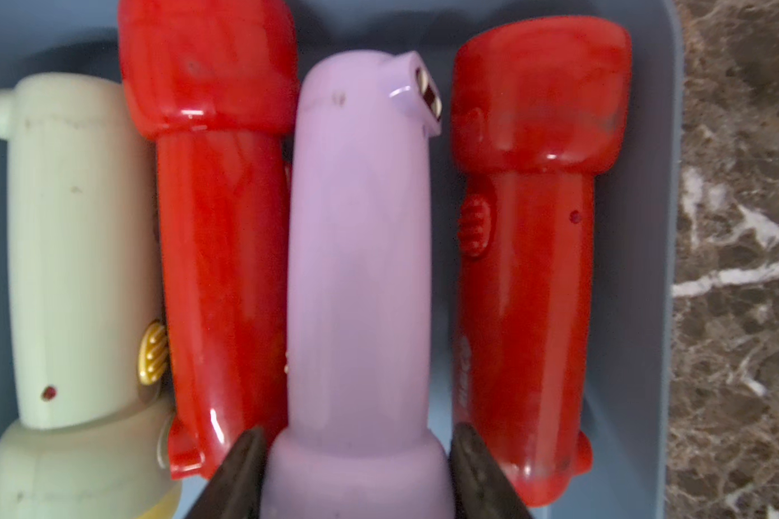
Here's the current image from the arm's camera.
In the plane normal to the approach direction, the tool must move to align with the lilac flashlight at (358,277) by 0.0cm to the right and 4.4cm up.
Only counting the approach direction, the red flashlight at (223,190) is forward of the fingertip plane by 2.5cm.
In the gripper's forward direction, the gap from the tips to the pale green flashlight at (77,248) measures 2.1cm.
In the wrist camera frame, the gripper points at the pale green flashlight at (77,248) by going up.
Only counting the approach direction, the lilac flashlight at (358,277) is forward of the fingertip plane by 0.6cm.
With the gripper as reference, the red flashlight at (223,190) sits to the left.
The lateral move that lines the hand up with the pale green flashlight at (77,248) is 7.2cm to the left.
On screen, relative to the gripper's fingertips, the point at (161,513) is lower.
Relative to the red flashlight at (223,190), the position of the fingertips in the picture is lower.
